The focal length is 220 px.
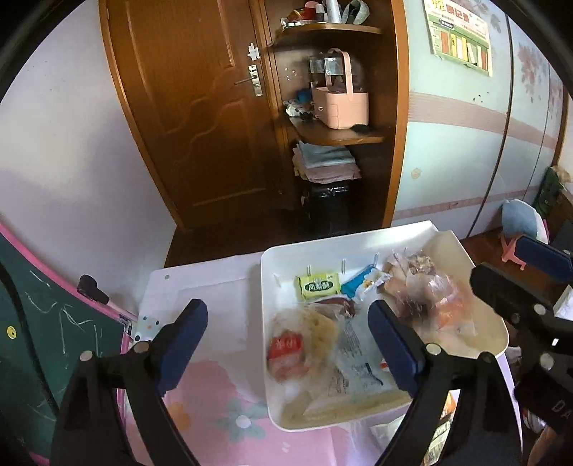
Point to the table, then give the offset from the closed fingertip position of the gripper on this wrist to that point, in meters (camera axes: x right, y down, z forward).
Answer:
(214, 402), offset (-0.103, 0.199, 0.120)

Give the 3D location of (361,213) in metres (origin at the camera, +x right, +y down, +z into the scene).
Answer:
(0.406, -0.156, 1.118)

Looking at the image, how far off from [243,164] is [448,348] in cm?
137.3

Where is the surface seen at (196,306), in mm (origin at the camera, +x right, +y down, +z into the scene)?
(-43, 31, 98)

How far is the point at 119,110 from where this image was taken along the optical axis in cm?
83.8

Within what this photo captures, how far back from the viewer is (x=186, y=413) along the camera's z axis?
0.776 feet

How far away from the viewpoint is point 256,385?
268 millimetres

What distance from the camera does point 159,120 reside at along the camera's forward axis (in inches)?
39.84

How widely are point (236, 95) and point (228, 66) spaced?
7.36 inches

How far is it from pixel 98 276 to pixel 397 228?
3.521ft

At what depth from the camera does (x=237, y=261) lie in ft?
1.427

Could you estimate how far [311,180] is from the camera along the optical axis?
100.8 centimetres

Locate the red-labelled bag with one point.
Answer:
(292,346)

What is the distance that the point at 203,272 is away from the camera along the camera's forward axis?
42.8 centimetres

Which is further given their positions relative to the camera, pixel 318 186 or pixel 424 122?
pixel 318 186

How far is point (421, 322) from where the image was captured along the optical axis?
0.746 feet

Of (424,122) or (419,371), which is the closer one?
(419,371)

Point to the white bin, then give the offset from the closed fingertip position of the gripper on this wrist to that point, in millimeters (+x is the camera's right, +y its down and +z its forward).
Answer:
(266, 272), offset (-26, 8, 180)

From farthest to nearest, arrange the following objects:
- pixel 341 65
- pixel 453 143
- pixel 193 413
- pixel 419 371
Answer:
1. pixel 453 143
2. pixel 341 65
3. pixel 193 413
4. pixel 419 371

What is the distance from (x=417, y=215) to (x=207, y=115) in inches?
49.52
